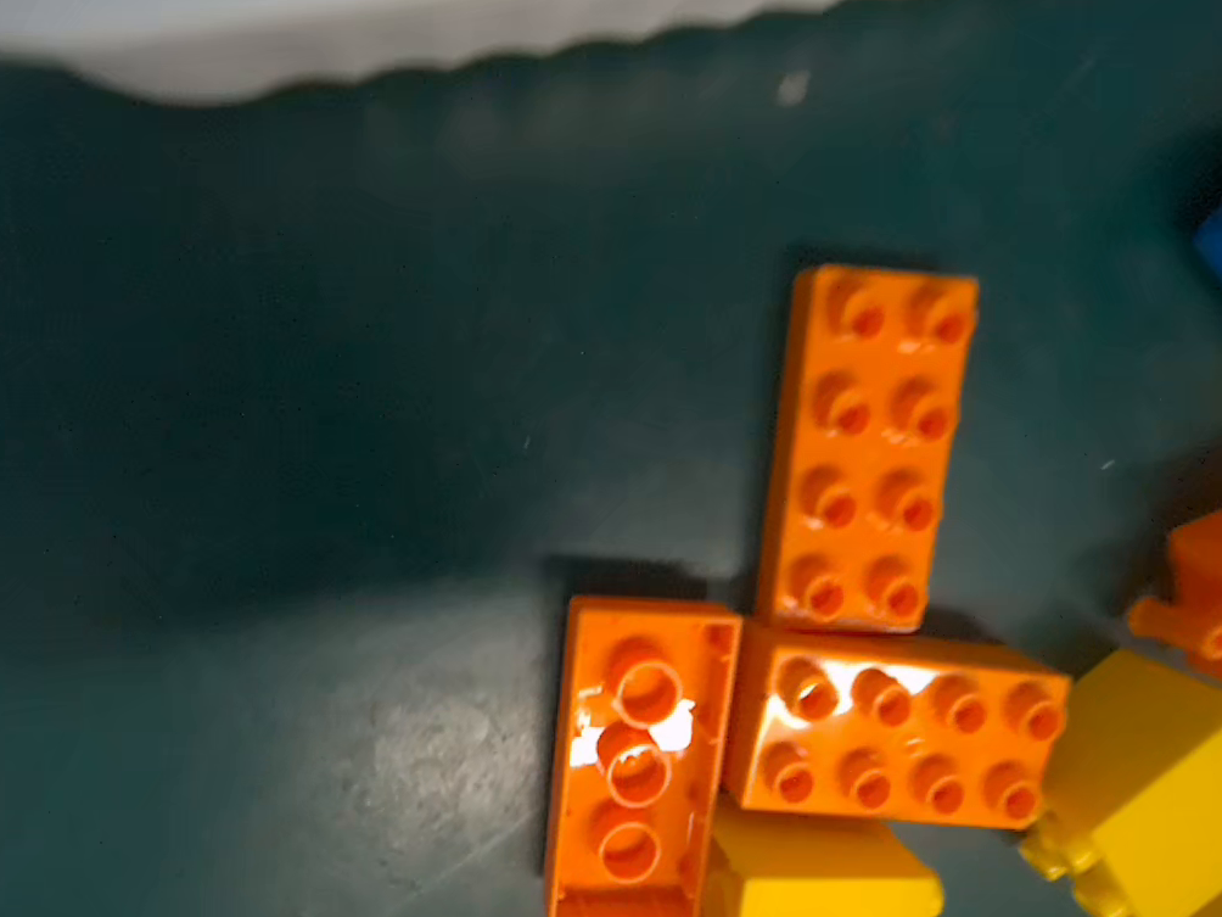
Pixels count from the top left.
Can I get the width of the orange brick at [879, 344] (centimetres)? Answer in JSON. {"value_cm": 3.5}
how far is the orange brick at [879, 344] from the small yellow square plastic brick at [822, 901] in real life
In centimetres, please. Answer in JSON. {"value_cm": 9.9}
